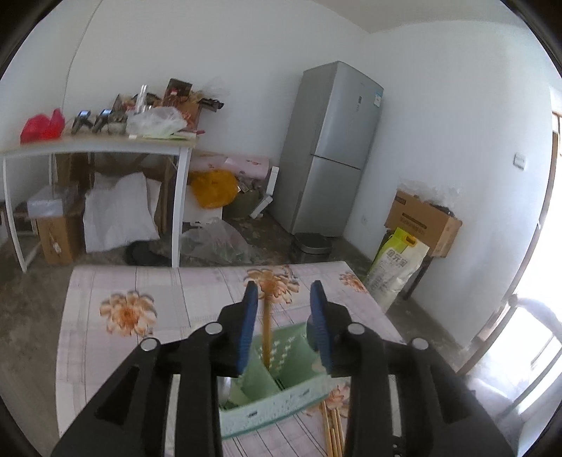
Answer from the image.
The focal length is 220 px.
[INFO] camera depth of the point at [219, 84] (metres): 1.5
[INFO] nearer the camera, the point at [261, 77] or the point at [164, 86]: point at [164, 86]
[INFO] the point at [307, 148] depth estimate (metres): 1.7
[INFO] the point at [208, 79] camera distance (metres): 1.5
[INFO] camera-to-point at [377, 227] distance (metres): 1.8
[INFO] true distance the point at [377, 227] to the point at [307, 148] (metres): 0.9
